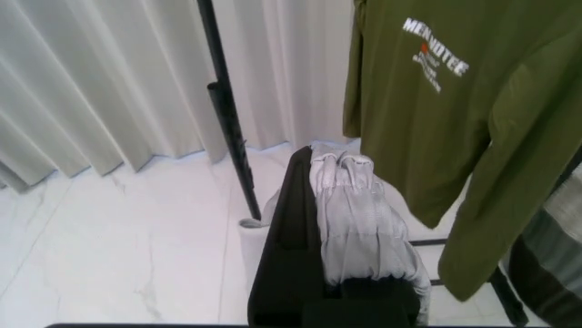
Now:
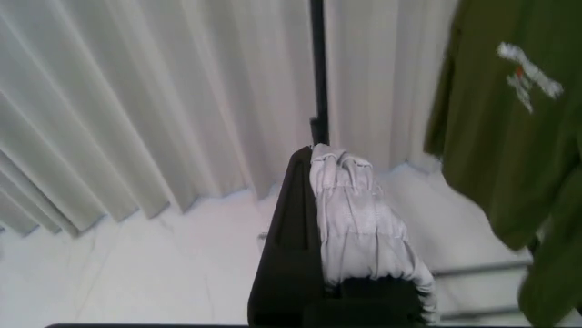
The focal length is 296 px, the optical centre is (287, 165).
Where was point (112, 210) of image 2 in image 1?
[62, 166]
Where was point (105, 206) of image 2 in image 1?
[55, 163]
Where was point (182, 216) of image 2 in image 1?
[136, 175]
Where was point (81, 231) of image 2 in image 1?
[29, 186]
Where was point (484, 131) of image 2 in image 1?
[402, 109]
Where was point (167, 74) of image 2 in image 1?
[105, 24]
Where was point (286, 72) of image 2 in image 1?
[236, 31]
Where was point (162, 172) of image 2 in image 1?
[109, 130]
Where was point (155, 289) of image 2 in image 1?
[99, 246]
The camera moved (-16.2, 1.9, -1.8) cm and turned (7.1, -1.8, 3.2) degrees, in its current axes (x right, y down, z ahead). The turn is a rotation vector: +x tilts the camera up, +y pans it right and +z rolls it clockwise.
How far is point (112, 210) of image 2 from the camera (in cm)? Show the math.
Same point in image 1: (62, 166)
Lens distortion: small
Without the rotation = (62, 166) rotated by (-7.1, 1.8, -3.2) degrees = (75, 215)
Shift in x = 75 − 112 = -37 px
Pixels from centre = 75 − 287 = -212 px
Depth = (focal length × move right − pixels from centre × move ahead) / shift = (296 × (-16.2) − (-212) × (-1.8)) / (-37) = (-4795.2 − 381.6) / (-37) = -5176.8 / (-37) = 139.9 cm
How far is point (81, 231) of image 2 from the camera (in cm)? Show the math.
Same point in image 1: (29, 186)
Lens distortion: small
Without the rotation = (29, 186) rotated by (-7.1, 1.8, -3.2) degrees = (43, 236)
Shift in x = 43 − 81 = -38 px
Pixels from centre = 43 − 287 = -244 px
Depth = (focal length × move right − pixels from centre × move ahead) / shift = (296 × (-16.2) − (-244) × (-1.8)) / (-38) = (-4795.2 − 439.2) / (-38) = -5234.4 / (-38) = 137.7 cm
